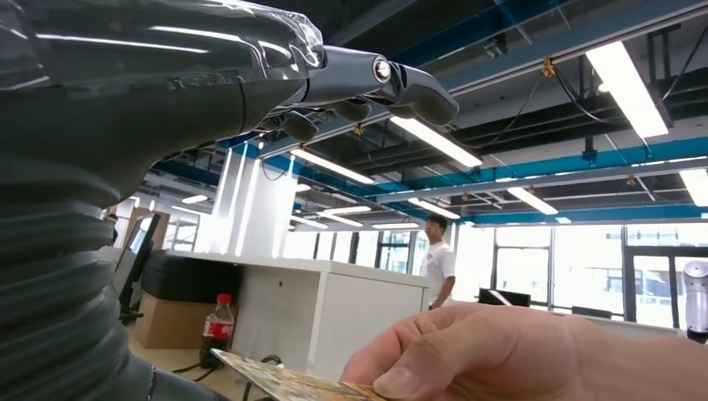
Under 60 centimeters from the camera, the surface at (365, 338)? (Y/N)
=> Y.
